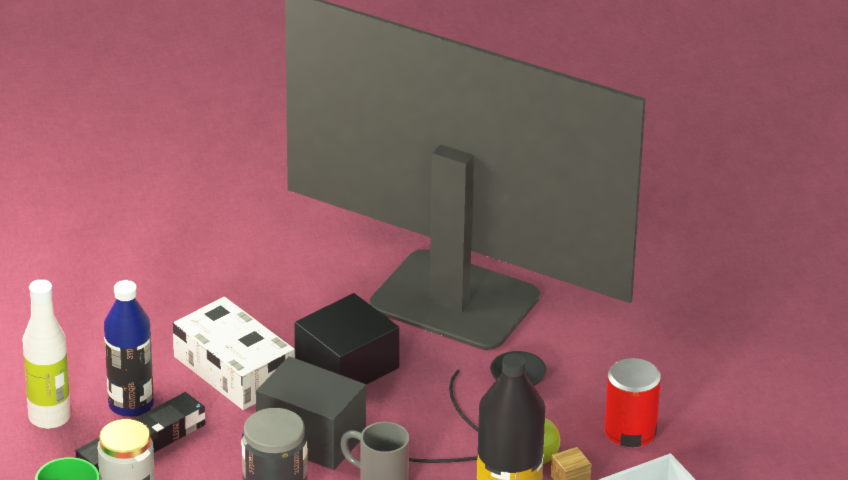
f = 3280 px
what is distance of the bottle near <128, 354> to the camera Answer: 461 centimeters.
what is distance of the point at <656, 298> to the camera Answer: 491 centimeters.
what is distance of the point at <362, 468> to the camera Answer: 453 centimeters.
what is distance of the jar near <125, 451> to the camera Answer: 439 centimeters.
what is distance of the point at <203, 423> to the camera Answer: 466 centimeters.
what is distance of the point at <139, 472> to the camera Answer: 441 centimeters.
